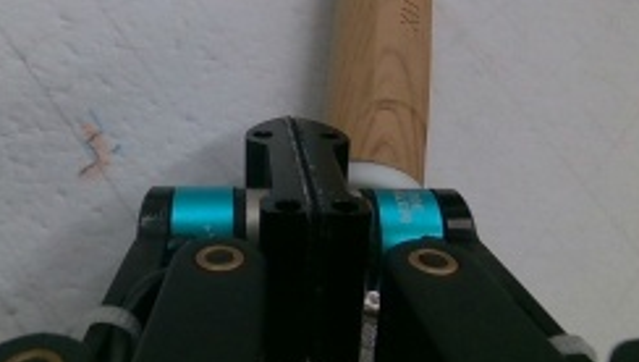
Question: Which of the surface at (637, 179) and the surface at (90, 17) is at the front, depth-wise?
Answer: The surface at (90, 17)

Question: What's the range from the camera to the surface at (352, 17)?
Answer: Around 128 millimeters

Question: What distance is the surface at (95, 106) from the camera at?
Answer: Around 102 millimeters

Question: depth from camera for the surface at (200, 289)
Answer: Around 60 millimeters

